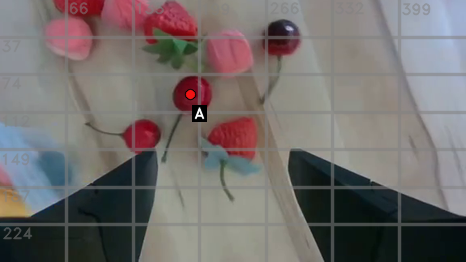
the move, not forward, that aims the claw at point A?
Left by 2cm, up by 1cm.
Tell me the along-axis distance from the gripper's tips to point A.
About 6cm.
